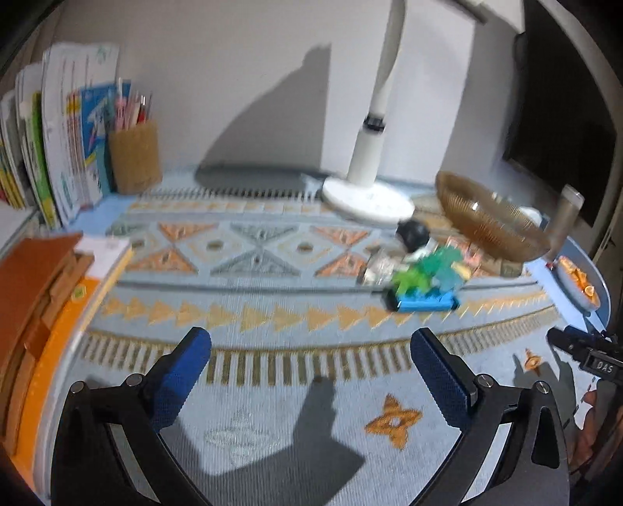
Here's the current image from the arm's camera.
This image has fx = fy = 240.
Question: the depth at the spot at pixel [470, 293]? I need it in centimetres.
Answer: 24.3 centimeters

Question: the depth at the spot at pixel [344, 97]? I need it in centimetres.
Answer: 35.8 centimeters

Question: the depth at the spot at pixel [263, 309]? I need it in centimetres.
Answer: 19.2 centimeters

